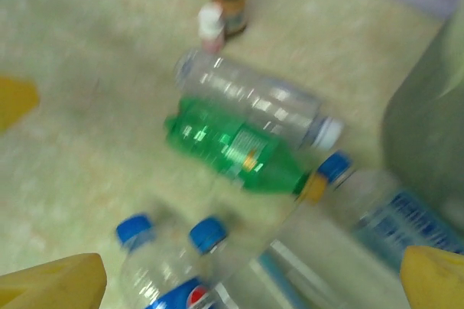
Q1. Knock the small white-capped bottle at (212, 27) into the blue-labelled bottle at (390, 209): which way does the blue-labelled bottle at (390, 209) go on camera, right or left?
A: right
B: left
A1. A

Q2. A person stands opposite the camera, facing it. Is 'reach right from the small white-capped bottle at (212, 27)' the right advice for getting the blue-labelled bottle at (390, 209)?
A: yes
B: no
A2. B

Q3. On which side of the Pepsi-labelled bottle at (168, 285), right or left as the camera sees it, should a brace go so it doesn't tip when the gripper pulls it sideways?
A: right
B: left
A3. A

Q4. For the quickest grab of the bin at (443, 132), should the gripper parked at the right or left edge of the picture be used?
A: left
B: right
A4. B

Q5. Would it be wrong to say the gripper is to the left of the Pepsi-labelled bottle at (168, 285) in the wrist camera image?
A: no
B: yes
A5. B

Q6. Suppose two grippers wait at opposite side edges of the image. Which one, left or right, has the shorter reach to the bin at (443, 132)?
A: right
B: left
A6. A

